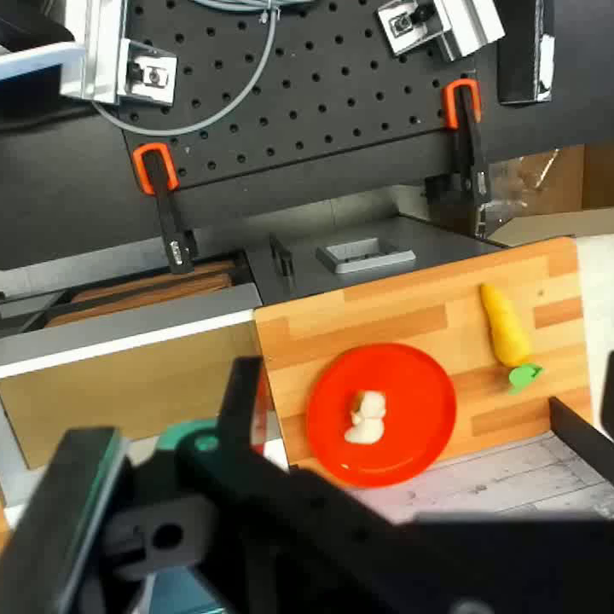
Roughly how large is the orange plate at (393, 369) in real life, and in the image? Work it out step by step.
Actual size ≈ 17.6 cm
Opposite edges: (307, 415), (454, 415)
Apparent size = 454 − 307 = 147 px
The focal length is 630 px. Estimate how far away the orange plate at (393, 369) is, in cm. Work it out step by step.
Depth = focal length × actual size / apparent size = 630 × 17.6 / 147 = 75.4 cm
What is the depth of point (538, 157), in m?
1.249
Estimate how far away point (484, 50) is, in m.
0.532
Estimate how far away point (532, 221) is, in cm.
99.1
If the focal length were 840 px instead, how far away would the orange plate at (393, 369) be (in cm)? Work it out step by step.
Depth = focal length × actual size / apparent size = 840 × 17.6 / 147 = 100.6 cm
